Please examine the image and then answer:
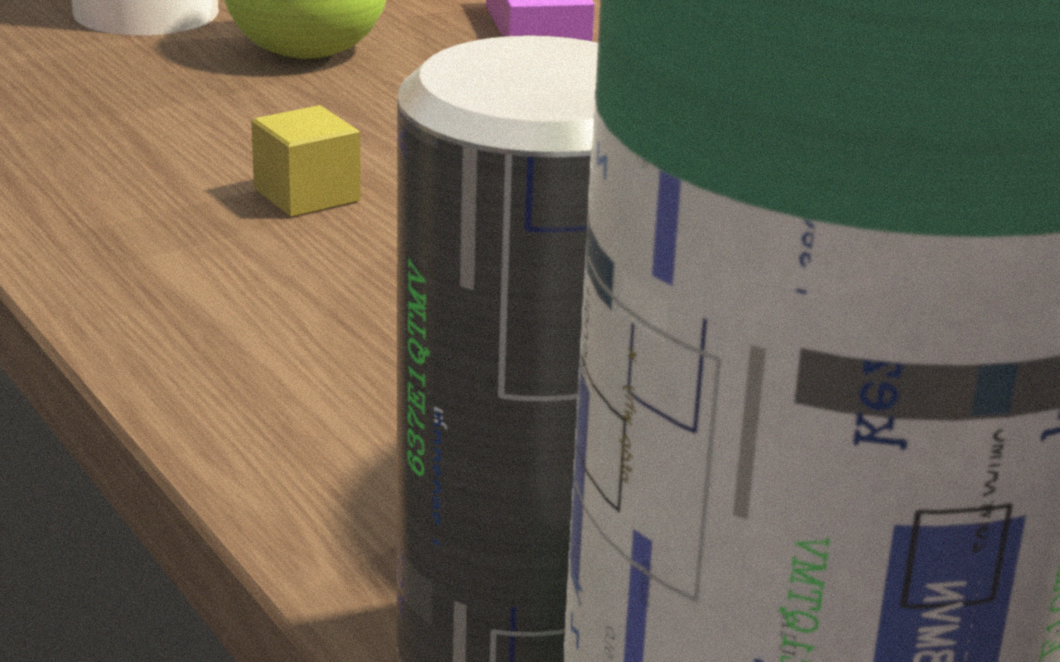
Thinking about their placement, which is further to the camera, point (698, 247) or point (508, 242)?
point (508, 242)

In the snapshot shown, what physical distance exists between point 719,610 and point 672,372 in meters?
0.037

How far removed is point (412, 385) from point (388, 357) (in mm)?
167

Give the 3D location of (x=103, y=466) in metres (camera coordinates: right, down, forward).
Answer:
(-0.115, 0.037, 0.498)

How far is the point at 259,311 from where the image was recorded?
54.2cm

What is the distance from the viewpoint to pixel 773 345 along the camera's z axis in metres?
0.245

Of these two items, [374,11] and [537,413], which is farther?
[374,11]

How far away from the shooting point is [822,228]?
0.235 meters

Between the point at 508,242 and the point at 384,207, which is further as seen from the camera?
the point at 384,207

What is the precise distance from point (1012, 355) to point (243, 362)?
30.8 cm

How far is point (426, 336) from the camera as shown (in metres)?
0.345

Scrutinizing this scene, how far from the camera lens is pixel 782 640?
0.870 feet

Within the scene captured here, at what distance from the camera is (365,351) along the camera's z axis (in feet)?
1.714

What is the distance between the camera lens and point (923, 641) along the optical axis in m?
0.262

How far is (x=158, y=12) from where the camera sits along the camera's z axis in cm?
75.0

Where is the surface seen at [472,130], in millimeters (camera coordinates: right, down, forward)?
(-10, -35, 321)

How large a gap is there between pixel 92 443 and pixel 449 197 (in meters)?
0.210

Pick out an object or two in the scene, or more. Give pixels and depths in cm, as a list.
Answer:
- cube [306,160]: 59.4 cm
- can [489,344]: 33.7 cm
